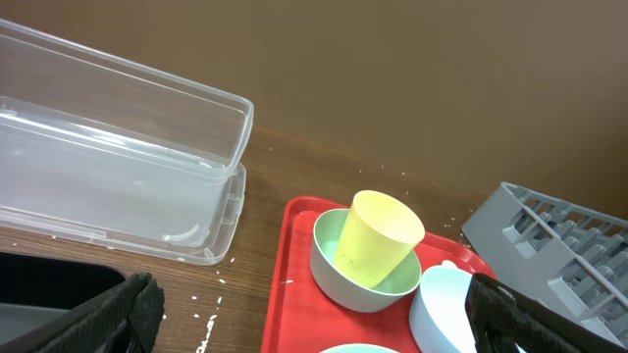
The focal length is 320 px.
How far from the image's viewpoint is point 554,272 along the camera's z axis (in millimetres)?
389

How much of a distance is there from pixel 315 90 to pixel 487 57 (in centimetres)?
31.1

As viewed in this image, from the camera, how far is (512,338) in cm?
7.4

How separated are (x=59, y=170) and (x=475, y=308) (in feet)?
0.995

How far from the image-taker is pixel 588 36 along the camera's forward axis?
1.801ft

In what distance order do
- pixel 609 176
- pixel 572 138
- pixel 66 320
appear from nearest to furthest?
1. pixel 66 320
2. pixel 572 138
3. pixel 609 176

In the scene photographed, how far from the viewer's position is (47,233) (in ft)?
0.866

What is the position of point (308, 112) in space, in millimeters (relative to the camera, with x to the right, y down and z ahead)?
(-10, -123, 604)

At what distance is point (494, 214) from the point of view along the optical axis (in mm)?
495

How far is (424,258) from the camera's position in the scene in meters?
0.429

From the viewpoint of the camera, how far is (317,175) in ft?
1.698

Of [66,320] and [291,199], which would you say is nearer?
[66,320]

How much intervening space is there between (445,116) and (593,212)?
11.88 inches

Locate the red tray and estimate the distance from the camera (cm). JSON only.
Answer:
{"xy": [304, 299], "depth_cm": 30.3}

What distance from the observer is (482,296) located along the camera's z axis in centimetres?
8.6

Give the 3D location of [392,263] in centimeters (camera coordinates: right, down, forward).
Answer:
(7.7, 8.4, 31.1)

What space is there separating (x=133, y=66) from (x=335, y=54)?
317mm

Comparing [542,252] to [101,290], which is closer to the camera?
[101,290]
